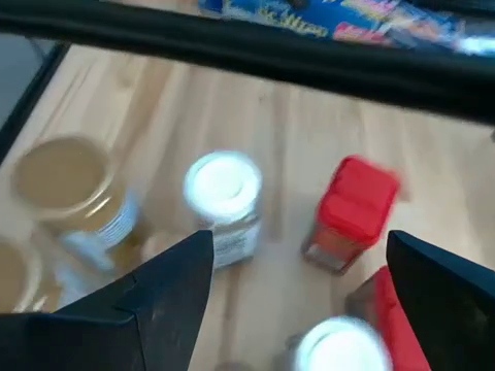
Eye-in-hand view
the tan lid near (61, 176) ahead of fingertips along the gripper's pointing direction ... 8.7 centimeters
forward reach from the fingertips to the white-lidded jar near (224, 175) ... 10.0 centimeters
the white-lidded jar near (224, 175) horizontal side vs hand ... Left
